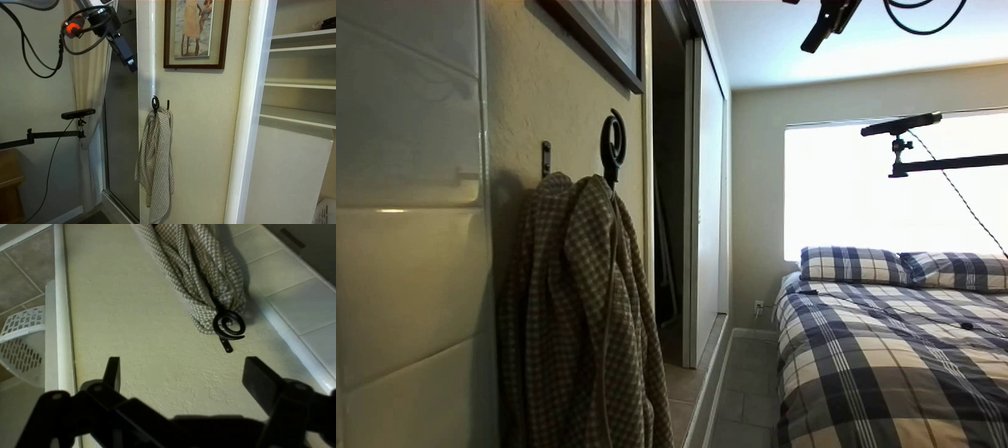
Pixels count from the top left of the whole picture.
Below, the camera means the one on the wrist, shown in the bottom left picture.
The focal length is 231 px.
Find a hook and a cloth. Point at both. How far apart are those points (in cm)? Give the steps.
Hook: at (230, 326), depth ≈ 45.7 cm
Cloth: at (188, 268), depth ≈ 49.5 cm
Gap in the image plane ≈ 14.7 cm
Depth gap = 49.5 - 45.7 = 3.8 cm
Straight-line distance = sqrt(gap in the image plane^2 + depth gap^2) = sqrt(14.7^2 + 3.8^2) = 15.2 cm
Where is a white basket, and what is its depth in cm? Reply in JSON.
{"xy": [22, 329], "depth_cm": 120.4}
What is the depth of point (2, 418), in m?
1.807
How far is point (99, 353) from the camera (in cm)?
58.0
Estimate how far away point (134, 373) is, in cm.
51.6
